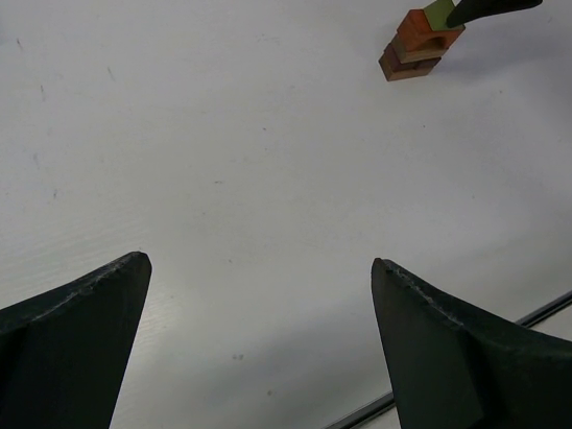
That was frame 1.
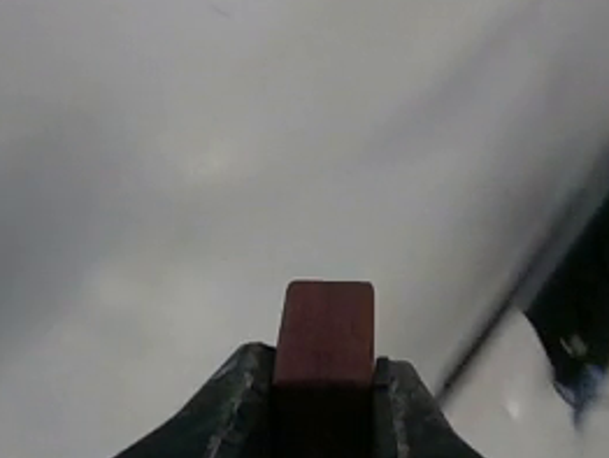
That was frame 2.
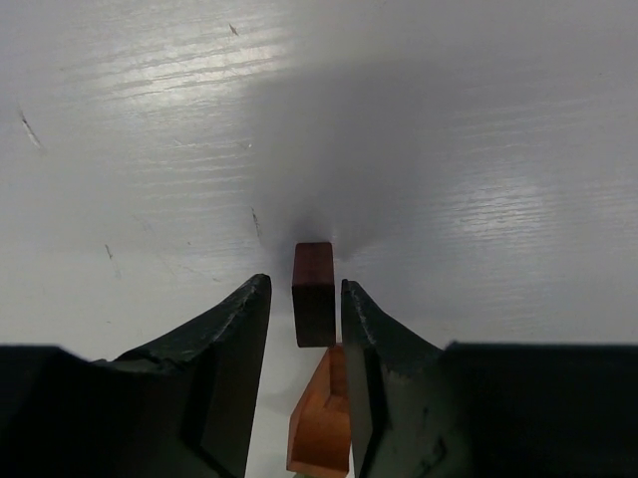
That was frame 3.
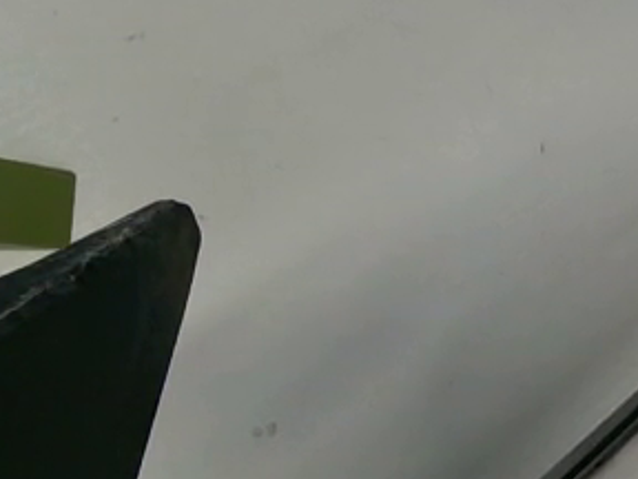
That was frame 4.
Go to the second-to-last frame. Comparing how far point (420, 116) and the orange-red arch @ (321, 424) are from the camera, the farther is the orange-red arch @ (321, 424).
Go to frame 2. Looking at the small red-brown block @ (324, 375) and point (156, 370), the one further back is point (156, 370).
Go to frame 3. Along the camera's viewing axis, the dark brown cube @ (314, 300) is 0.139 metres out.
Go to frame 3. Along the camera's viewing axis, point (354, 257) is 0.166 metres out.
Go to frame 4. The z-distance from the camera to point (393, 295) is 0.358 metres.
